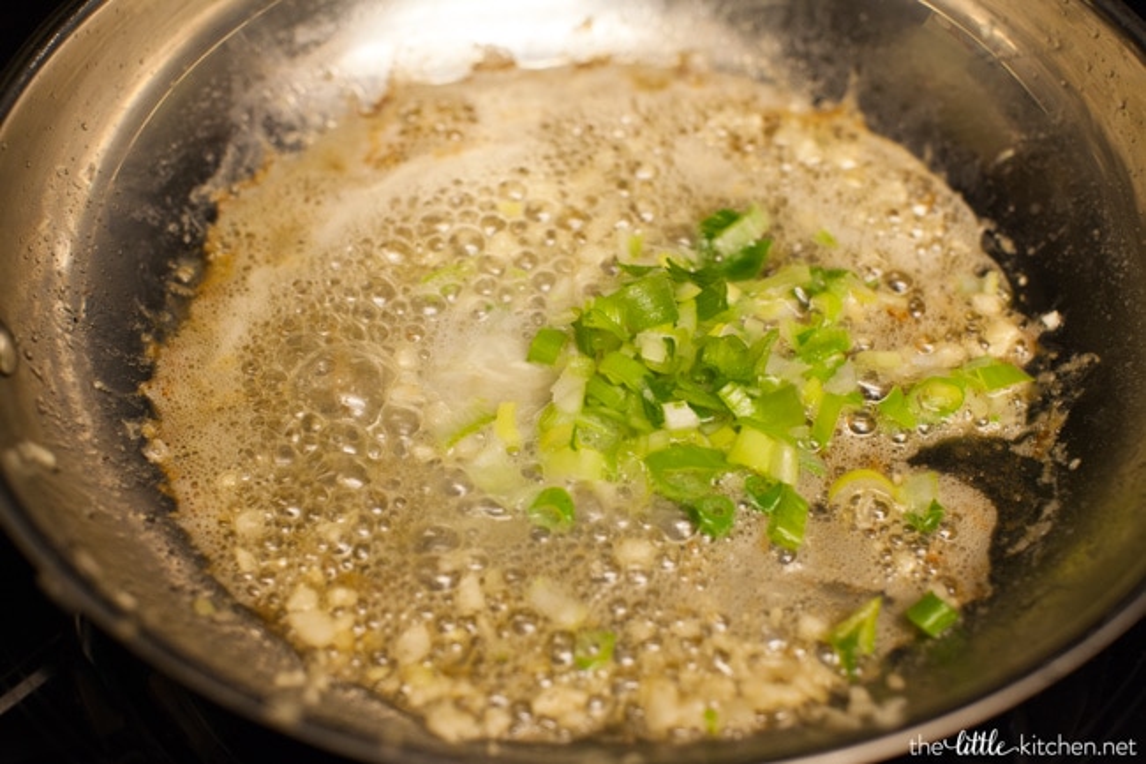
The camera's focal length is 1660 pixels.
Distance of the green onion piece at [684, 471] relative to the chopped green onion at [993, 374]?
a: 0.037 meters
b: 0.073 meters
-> b
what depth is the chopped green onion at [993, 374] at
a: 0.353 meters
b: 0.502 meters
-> a
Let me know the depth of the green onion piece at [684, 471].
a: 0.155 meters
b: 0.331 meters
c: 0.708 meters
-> b
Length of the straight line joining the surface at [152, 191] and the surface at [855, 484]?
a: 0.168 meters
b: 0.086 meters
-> a
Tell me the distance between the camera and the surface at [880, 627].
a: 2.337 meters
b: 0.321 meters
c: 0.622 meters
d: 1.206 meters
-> b
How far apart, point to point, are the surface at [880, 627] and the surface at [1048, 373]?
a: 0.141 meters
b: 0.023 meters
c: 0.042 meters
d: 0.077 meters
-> d
